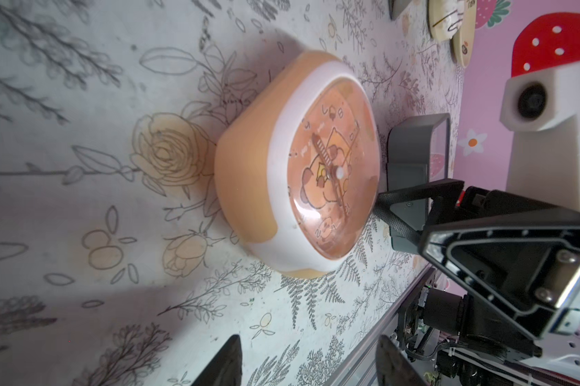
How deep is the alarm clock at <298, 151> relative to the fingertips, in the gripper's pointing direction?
Roughly 26 millimeters
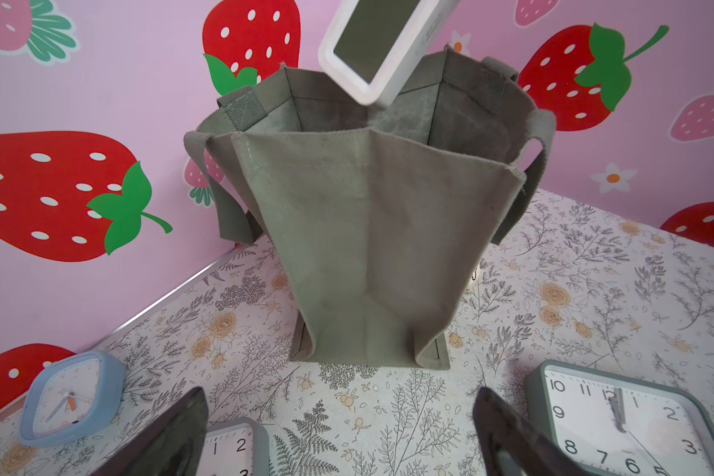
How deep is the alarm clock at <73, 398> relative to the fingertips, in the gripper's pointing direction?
Roughly 161 millimeters
